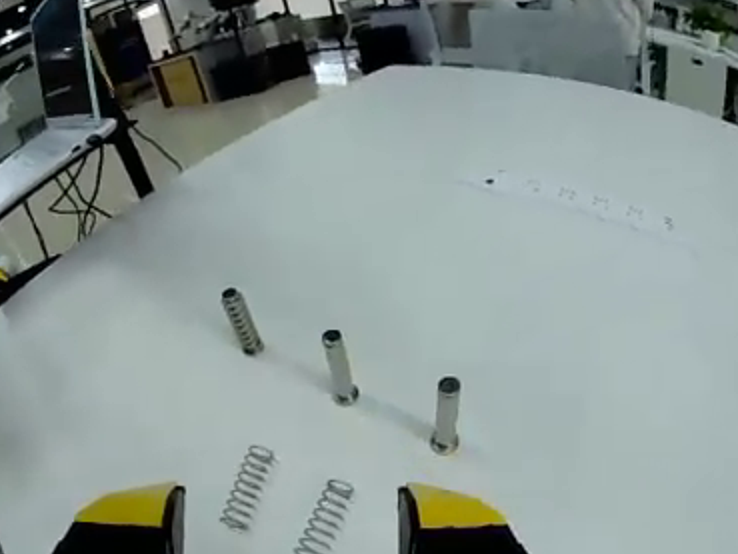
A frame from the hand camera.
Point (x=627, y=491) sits 0.19m from the camera.
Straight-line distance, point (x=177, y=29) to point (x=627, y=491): 6.49m.
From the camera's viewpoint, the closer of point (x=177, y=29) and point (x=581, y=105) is point (x=581, y=105).
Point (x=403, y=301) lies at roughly 0.34m from the camera.
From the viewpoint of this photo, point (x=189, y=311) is 0.37m away.
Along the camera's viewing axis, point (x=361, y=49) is 4.23m out.
